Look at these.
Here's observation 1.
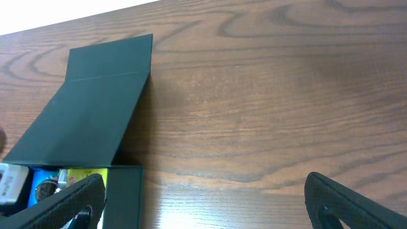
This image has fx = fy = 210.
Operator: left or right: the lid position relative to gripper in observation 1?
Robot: Left
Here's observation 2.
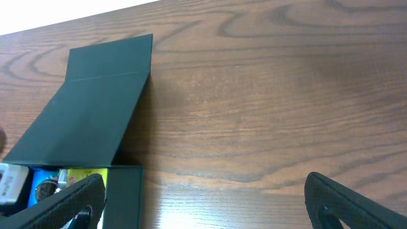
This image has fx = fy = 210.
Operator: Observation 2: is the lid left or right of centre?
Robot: Left
